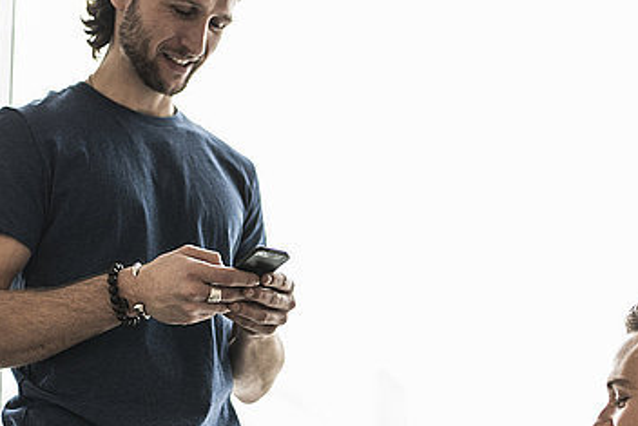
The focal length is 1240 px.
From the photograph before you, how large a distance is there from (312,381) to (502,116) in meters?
0.66

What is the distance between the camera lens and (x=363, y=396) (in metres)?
2.37

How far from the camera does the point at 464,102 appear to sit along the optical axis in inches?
99.9

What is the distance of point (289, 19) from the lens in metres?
2.59

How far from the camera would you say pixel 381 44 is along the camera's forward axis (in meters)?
2.57

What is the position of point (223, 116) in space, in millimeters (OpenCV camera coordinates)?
(-193, -194, 2513)

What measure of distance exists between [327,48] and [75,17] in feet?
1.71

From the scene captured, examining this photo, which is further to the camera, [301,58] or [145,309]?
[301,58]

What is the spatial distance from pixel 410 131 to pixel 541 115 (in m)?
0.27

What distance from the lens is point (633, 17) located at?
101 inches

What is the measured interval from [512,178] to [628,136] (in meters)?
0.25

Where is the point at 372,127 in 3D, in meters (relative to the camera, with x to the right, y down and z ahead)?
(0.11, -0.17, 2.52)

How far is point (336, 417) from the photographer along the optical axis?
2.37m

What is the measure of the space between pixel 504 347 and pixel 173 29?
2.99 feet

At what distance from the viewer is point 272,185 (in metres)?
2.47

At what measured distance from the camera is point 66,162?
176cm

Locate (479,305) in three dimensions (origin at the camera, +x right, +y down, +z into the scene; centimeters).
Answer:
(31, 18, 240)

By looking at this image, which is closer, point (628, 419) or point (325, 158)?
point (628, 419)

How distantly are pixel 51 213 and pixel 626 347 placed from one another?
2.81 feet

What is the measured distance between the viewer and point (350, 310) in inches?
94.9

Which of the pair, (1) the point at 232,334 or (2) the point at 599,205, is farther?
(2) the point at 599,205
